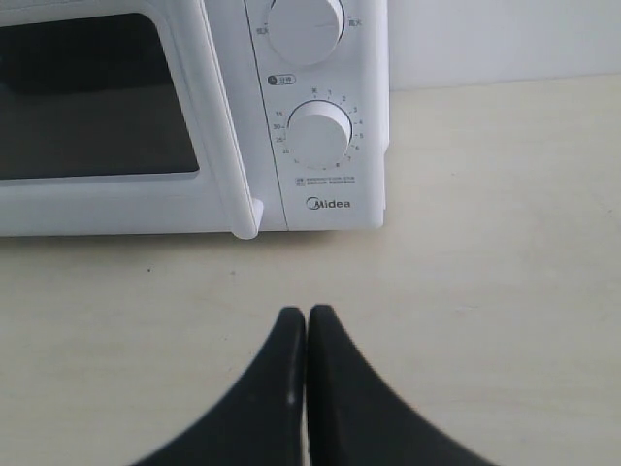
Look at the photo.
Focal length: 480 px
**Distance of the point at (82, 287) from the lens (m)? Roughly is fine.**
0.42 meters

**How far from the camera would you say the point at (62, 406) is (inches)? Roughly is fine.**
13 inches

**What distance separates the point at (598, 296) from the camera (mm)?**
341 millimeters

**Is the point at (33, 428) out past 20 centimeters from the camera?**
yep

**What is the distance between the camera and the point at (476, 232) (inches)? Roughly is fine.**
16 inches

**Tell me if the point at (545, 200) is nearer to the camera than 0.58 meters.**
yep

